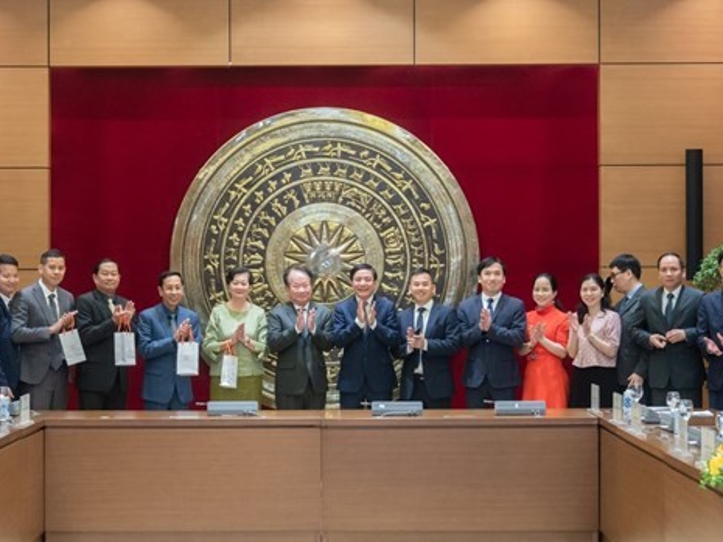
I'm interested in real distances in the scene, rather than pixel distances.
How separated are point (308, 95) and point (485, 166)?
40.9 inches

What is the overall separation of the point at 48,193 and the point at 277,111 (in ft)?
4.28

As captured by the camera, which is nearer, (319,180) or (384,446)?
(384,446)

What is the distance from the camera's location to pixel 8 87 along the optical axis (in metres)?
6.65

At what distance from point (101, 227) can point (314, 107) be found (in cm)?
132

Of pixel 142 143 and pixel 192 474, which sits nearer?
pixel 192 474

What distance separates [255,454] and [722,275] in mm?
2337

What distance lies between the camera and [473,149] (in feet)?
22.6

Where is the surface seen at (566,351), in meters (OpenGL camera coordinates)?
(0.96, -0.38, -5.96)

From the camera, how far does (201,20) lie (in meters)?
6.70

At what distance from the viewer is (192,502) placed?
4.80 m

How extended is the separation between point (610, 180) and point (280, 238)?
1.79 m

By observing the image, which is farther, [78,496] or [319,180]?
[319,180]

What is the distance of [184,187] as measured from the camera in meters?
6.86

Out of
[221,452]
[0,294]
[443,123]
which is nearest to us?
[221,452]

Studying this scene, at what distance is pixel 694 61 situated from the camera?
6.74m

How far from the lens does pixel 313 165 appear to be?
689 centimetres

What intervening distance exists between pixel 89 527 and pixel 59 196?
8.02 feet

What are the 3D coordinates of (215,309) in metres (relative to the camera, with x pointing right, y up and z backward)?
(-0.70, -0.19, -6.03)

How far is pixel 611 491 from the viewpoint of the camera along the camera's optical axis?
464 centimetres

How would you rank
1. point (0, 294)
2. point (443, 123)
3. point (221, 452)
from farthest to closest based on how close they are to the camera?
point (443, 123), point (0, 294), point (221, 452)

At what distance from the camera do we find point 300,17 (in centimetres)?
672

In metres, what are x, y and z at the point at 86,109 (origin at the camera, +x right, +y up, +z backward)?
(-1.49, 0.87, -6.77)
